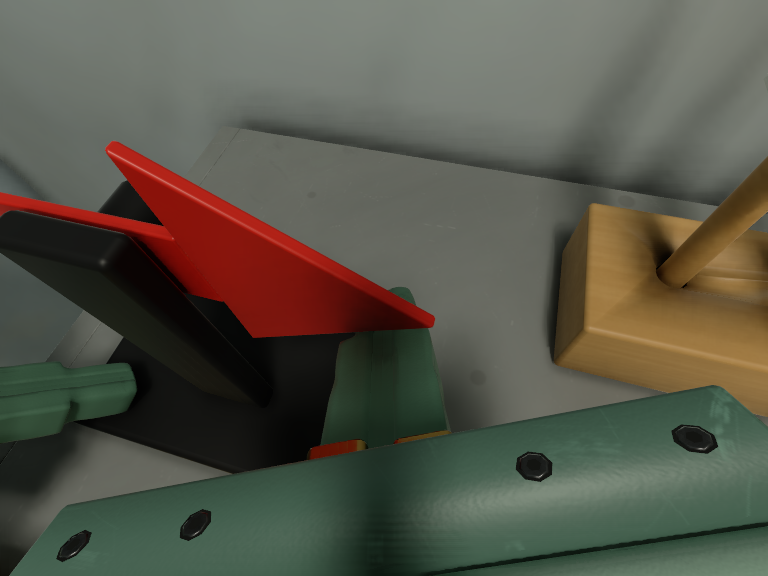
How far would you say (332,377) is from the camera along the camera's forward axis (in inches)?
8.69

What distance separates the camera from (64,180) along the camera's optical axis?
57.0 centimetres

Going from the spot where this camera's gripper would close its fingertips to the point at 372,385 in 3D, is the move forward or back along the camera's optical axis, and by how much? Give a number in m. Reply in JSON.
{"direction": "back", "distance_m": 0.052}

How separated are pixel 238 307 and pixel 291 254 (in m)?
0.049

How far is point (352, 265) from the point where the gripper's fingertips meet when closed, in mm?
128

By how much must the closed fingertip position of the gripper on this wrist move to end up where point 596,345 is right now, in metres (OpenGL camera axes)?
(0.103, -0.019, -0.047)

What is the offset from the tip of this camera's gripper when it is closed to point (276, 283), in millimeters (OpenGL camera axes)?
(-31, 11, 44)

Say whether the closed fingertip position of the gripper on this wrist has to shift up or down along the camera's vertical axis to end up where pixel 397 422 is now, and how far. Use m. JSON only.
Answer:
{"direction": "down", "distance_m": 0.019}

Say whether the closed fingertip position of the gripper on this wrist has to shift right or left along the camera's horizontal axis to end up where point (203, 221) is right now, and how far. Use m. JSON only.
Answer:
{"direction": "left", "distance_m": 0.044}

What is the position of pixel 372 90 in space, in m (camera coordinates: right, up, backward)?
(-0.009, 0.153, -0.311)

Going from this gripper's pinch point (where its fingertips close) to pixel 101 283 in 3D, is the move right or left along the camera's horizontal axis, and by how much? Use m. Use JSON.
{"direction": "left", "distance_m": 0.077}

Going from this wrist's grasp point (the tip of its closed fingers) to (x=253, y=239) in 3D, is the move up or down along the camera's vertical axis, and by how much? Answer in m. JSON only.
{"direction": "up", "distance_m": 0.021}

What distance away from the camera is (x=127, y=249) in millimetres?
103

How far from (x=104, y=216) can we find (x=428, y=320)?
9.3 cm

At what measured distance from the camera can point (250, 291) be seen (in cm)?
11.8

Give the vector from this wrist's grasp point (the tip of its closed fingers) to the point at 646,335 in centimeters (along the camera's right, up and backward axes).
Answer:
(12.0, -1.3, -3.4)

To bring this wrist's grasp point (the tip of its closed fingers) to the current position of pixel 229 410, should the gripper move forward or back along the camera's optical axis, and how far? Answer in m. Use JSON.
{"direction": "forward", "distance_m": 0.062}

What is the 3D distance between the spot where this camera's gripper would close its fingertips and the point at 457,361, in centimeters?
10.0

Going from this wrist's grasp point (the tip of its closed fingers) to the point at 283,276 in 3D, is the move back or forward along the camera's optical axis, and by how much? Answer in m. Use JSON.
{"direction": "back", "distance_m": 0.048}

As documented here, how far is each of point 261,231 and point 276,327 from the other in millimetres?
56
